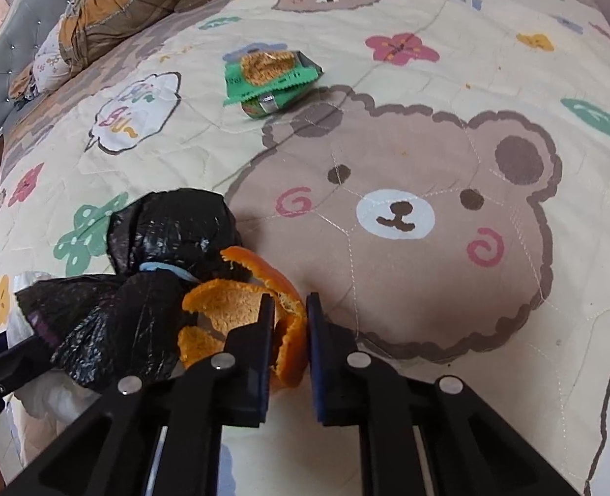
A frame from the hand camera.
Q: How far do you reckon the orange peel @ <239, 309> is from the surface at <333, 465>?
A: 84 millimetres
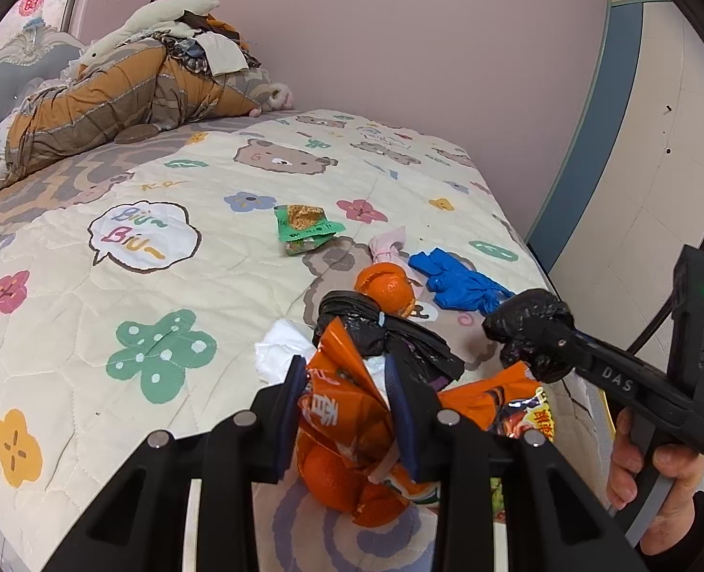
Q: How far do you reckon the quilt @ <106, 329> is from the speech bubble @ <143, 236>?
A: 145 millimetres
